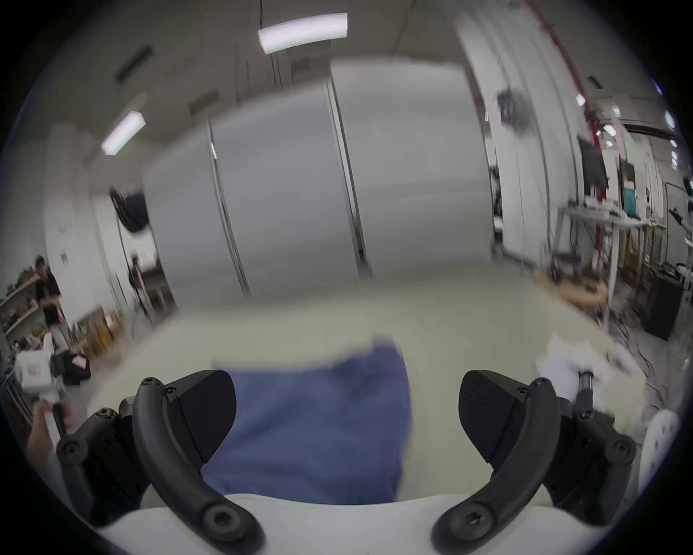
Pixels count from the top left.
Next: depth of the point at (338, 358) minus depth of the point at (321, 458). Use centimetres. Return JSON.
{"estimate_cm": 28.4}

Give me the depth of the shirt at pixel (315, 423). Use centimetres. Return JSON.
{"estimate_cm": 38.1}

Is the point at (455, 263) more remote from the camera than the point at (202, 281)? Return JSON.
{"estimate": false}

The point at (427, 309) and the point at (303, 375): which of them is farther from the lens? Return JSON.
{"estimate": "point at (427, 309)"}

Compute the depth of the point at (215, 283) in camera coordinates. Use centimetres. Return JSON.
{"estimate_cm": 160.8}

